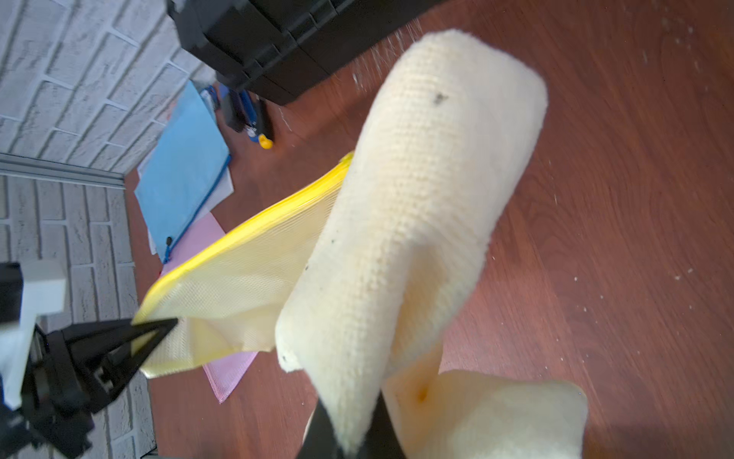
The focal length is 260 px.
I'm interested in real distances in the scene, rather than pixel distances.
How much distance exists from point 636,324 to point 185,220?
28.55 inches

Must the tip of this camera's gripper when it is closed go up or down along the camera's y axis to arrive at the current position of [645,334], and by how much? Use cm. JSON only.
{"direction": "down", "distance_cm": 3.8}

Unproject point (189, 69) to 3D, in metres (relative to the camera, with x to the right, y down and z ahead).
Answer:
(-0.357, -0.311, 0.549)

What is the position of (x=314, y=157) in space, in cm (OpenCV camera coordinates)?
(-6.8, -10.2, 41.6)

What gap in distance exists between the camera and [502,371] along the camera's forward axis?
0.282 meters

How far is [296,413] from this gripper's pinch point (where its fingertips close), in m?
0.413

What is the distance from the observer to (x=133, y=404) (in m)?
0.667

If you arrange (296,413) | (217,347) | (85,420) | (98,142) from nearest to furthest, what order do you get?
(85,420) < (217,347) < (296,413) < (98,142)

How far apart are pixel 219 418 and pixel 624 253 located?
673 mm

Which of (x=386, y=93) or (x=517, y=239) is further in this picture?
(x=517, y=239)

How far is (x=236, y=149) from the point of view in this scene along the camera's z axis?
0.508 m

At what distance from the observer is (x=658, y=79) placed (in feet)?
0.740

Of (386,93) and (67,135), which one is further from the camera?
(67,135)

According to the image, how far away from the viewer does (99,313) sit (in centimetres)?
67.5

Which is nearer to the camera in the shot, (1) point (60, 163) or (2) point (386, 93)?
(2) point (386, 93)

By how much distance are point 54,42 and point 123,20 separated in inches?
4.90

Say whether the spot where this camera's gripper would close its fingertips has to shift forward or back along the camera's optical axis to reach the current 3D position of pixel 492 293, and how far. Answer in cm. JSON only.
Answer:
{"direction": "forward", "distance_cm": 19.2}

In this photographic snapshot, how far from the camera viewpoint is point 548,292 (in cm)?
26.0

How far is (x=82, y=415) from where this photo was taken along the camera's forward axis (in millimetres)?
221

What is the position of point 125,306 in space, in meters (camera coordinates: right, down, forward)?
(-0.646, 0.213, 0.721)

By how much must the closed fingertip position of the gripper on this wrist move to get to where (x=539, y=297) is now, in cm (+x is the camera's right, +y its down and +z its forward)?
(18.3, 1.8, 17.0)

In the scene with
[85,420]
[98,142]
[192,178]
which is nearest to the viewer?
[85,420]

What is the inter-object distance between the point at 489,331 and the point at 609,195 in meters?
0.170

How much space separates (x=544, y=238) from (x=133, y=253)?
92.1cm

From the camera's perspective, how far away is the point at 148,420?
0.681 m

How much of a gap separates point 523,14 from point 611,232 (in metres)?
0.232

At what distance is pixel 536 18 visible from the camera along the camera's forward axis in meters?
0.276
